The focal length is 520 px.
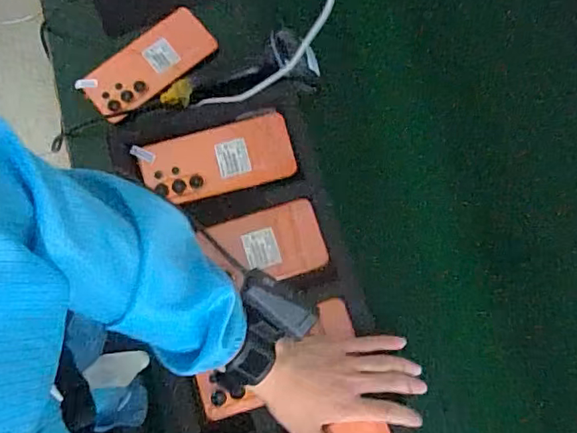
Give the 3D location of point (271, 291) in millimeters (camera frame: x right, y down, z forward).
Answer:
(-15, 64, 438)

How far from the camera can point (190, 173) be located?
571 millimetres

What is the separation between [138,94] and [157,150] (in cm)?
10.2

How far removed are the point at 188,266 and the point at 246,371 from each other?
0.11 metres

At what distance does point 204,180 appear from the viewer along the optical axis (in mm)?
570

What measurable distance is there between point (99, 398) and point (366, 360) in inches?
9.58

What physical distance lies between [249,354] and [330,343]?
10.0cm

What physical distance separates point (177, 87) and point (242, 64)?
83mm

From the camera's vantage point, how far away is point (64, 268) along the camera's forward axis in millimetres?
307

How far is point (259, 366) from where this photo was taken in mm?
438

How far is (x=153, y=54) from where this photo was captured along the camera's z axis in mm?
645

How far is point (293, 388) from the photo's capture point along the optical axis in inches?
18.54

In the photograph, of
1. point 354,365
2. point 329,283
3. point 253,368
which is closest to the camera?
point 253,368

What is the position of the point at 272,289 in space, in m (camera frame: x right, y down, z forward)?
(-0.014, 0.063, 0.441)

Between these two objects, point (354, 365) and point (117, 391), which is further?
point (354, 365)

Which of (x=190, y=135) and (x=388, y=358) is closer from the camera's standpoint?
(x=388, y=358)

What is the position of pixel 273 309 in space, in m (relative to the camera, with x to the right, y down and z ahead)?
(-0.012, 0.078, 0.434)

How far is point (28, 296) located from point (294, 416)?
10.93 inches

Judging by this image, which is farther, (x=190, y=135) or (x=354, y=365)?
(x=190, y=135)

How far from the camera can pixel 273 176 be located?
0.57 m

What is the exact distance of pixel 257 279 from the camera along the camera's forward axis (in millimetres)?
442

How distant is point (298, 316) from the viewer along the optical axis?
17.30 inches

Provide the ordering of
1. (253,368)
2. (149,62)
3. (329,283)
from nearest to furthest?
1. (253,368)
2. (329,283)
3. (149,62)
